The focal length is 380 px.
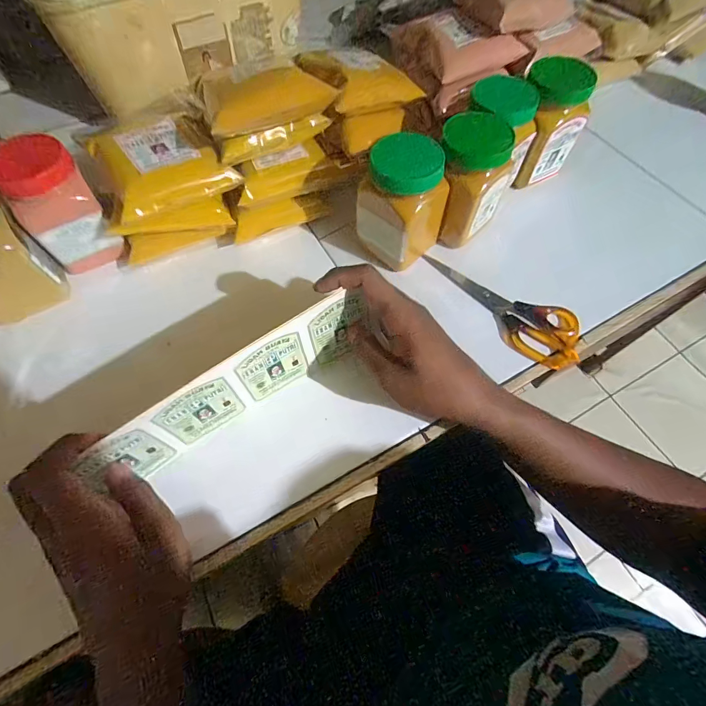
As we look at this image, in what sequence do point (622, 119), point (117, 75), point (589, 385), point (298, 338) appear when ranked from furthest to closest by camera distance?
point (589, 385), point (622, 119), point (117, 75), point (298, 338)

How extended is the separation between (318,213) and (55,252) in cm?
25.3

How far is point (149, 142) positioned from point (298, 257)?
16.8cm

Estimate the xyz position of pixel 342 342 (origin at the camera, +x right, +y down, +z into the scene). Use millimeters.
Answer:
(-9, -9, 324)

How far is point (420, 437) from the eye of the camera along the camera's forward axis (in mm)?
313

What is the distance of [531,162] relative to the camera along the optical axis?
1.351 ft

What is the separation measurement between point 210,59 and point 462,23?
0.957ft

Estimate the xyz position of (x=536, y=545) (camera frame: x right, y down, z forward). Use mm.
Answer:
(210, 220, 429)

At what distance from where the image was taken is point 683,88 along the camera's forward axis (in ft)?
1.767

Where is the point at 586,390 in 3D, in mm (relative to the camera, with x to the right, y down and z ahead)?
(725, 115, 1165)

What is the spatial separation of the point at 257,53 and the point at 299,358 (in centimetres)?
41.0

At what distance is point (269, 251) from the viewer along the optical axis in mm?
411

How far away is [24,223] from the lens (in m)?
0.321

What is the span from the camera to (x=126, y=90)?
41.5cm

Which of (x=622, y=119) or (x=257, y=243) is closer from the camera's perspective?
(x=257, y=243)

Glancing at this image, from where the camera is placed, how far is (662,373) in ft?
3.877

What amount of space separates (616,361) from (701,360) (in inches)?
9.90

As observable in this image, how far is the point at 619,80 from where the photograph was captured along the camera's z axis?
55.8 centimetres

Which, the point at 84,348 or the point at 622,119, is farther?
the point at 622,119

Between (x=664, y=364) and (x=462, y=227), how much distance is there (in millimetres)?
1197

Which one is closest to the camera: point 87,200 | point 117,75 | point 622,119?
point 87,200

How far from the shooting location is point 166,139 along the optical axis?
346 millimetres

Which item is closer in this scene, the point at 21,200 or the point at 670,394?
the point at 21,200
